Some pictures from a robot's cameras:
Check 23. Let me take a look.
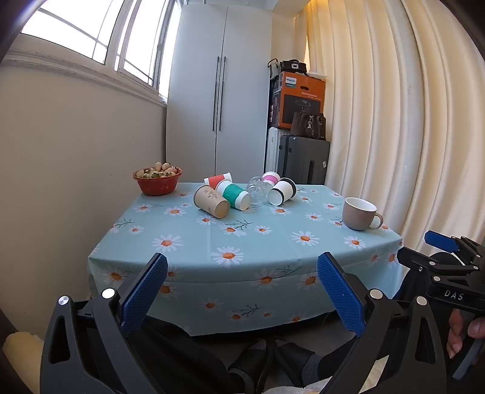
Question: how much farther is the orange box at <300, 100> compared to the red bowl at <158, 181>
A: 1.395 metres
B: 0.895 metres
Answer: B

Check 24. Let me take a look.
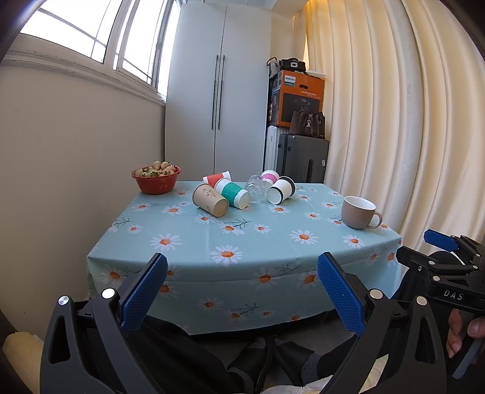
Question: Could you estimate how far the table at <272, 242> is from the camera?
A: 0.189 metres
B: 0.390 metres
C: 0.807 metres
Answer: B

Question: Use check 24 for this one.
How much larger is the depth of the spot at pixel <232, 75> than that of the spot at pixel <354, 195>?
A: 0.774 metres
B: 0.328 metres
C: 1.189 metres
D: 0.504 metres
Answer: B

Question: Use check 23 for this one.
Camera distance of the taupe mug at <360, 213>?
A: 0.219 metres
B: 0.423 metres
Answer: B

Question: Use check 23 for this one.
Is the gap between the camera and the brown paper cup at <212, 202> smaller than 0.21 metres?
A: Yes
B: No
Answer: B

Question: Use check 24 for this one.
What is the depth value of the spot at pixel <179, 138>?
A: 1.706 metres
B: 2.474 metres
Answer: A

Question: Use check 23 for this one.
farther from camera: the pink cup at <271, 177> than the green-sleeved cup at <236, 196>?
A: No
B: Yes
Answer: B

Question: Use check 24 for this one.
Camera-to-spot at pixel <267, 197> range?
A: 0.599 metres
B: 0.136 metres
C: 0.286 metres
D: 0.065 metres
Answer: A

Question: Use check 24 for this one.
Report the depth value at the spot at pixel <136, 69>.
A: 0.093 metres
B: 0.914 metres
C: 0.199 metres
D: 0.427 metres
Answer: B

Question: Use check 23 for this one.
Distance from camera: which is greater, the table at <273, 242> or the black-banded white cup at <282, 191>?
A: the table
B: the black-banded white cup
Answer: B

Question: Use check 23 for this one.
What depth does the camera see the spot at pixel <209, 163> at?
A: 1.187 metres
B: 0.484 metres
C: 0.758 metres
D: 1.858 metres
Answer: D

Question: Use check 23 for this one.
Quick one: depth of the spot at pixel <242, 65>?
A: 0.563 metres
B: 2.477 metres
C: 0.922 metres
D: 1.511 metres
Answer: D

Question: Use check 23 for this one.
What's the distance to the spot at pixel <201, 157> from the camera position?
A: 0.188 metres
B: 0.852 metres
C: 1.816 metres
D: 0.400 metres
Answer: C

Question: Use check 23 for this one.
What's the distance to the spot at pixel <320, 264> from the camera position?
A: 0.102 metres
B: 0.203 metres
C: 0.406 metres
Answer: A

